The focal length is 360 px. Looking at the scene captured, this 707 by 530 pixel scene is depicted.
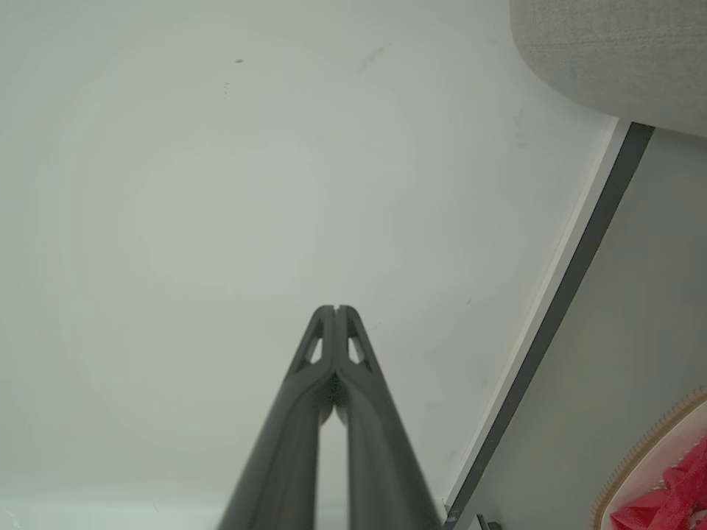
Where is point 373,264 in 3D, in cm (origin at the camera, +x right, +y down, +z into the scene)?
(3.0, -0.1, 60.2)

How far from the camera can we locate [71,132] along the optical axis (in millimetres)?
467

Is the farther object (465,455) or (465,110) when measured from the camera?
(465,455)

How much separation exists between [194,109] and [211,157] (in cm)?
6.1

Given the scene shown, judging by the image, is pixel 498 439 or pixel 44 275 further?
pixel 498 439

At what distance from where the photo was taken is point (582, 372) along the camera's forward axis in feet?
2.07

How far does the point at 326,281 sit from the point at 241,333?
18.7 cm

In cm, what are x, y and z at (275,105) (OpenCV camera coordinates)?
(-10.3, -20.7, 48.1)

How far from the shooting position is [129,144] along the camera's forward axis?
19.00 inches

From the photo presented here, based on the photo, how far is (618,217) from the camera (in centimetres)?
59.2

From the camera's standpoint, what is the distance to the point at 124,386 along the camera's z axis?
671mm

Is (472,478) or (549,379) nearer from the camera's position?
(549,379)

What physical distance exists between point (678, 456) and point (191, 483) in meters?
0.94

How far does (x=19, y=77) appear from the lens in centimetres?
43.2

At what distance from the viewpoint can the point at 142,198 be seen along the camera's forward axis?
0.52m

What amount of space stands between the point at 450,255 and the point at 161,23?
50.1 centimetres

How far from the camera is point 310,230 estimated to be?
1.853 feet

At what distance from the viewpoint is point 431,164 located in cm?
53.8

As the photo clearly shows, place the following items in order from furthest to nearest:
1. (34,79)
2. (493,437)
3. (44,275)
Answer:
(493,437), (44,275), (34,79)

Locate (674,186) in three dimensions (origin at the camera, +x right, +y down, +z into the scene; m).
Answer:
(0.439, -0.108, 0.505)

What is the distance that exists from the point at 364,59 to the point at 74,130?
1.271 ft

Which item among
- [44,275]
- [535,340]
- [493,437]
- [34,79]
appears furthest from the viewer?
[493,437]

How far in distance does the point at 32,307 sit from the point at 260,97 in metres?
0.52
